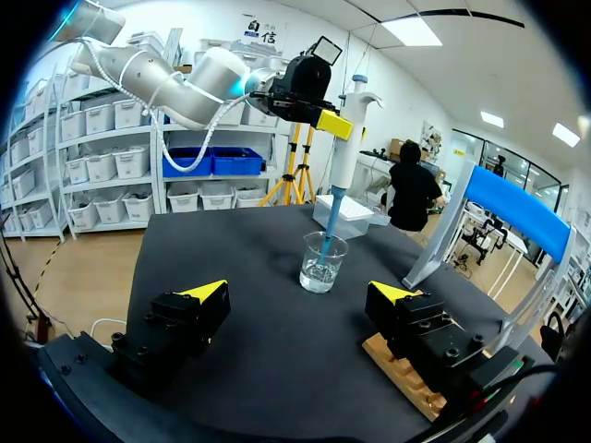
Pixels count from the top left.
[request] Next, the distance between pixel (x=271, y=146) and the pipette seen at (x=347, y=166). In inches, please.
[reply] Approximately 79.9 inches.
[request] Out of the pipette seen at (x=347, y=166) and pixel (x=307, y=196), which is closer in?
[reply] The pipette seen at (x=347, y=166).
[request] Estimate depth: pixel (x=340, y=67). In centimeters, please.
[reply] Approximately 197.2 centimeters.
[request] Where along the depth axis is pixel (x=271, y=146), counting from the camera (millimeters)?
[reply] Approximately 2087 millimeters.
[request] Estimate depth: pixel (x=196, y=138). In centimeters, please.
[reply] Approximately 171.1 centimeters.
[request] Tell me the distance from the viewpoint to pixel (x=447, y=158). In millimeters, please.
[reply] Approximately 4377 millimeters.
